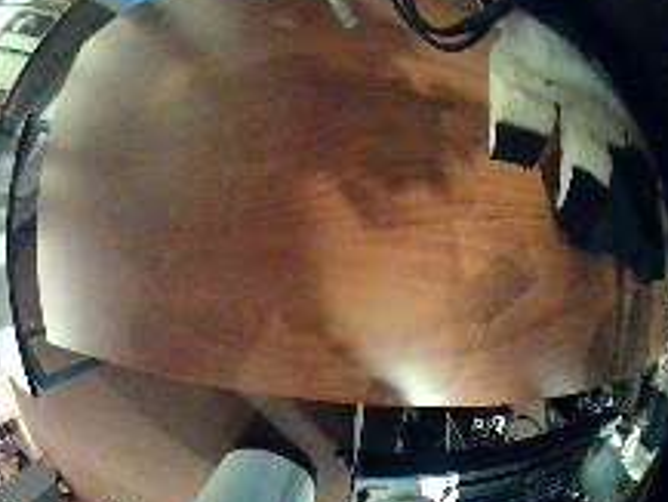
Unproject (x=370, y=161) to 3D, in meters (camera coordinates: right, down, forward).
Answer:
(0.025, -0.058, 0.153)

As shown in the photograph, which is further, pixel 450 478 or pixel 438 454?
pixel 438 454

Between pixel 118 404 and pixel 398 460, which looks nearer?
pixel 398 460

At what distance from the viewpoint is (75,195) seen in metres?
0.164

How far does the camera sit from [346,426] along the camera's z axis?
816 mm

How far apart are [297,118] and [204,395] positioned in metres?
1.210

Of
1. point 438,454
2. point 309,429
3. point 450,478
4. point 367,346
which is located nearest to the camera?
point 367,346

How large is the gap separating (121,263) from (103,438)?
94.10 inches

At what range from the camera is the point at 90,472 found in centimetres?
79.3

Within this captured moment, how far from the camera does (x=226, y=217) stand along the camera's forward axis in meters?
0.154

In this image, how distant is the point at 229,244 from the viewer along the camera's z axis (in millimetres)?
152

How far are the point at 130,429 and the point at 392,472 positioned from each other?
1.872 m

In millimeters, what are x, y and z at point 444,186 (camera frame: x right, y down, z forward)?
(72, -44, 151)

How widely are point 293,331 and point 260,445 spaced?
1154 millimetres

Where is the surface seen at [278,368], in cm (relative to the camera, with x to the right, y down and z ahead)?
(-3.7, 8.2, 14.5)

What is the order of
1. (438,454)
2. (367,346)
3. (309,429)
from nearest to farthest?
(367,346) < (438,454) < (309,429)

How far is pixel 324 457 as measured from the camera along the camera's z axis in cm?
81.1

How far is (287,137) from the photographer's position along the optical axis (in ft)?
0.513

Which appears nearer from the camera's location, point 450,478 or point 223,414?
point 450,478

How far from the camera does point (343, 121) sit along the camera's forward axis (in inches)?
6.14

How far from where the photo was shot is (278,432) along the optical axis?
2.699ft

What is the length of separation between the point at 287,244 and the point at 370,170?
0.072 meters

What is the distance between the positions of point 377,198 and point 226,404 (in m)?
1.150
